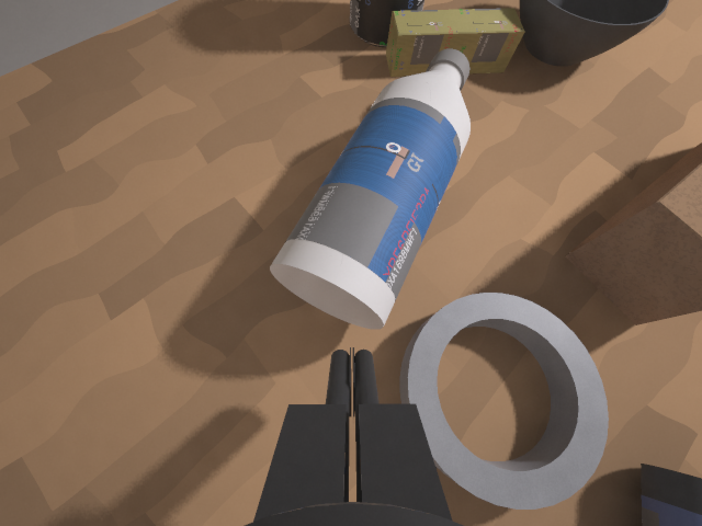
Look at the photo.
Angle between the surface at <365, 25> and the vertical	0 degrees
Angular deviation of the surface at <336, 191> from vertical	59 degrees
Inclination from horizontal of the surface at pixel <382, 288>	48 degrees
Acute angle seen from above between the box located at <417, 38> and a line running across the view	6 degrees
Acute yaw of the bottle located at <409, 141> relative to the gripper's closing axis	64 degrees
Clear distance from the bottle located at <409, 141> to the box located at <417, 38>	28mm
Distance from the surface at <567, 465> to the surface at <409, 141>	184mm
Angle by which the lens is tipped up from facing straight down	22 degrees
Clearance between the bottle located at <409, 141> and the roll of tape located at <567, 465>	21mm
